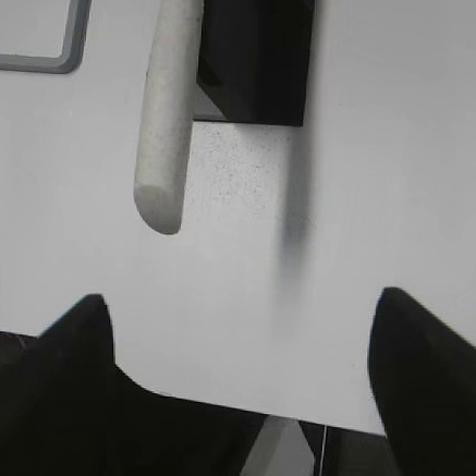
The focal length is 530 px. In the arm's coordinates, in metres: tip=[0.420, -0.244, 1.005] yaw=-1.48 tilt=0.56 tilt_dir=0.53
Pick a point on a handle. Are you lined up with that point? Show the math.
Handle: pixel (170, 86)
Going straight down, the gripper lands at: (327, 285)
Error right in the image ≈ -0.048 m
Error up in the image ≈ 0.085 m
Image right, in the arm's axes = (cos(yaw), sin(yaw)) = (cos(-1.48), sin(-1.48)) = (0.091, -0.996)
Image up, in the arm's axes = (-sin(yaw), cos(yaw)) = (0.996, 0.091)
Move = error right × image right + error up × image up = -0.048 × (0.091, -0.996) + 0.085 × (0.996, 0.091) = (0.080, 0.056) m
New position = tip + move = (0.420, -0.244) + (0.080, 0.056) = (0.500, -0.188) m
Distance to move = √(0.080² + 0.056²) = 0.098 m
Lined up (within 0.02 m)? 0.098 ≥ 0.02, so no
